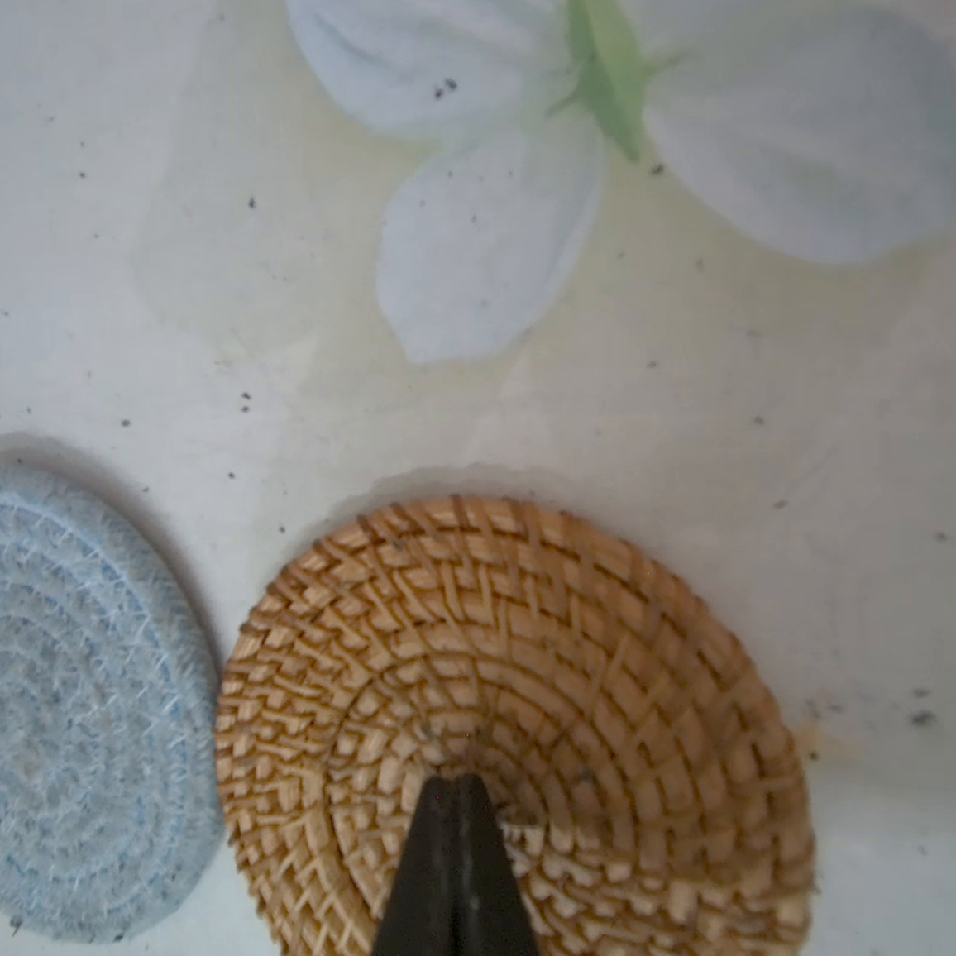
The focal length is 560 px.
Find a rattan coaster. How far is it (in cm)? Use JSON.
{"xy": [475, 637], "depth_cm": 9.6}
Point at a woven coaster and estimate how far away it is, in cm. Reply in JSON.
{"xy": [50, 685], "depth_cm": 12.7}
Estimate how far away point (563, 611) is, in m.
0.09
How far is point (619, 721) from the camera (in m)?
0.09
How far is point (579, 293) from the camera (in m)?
0.09
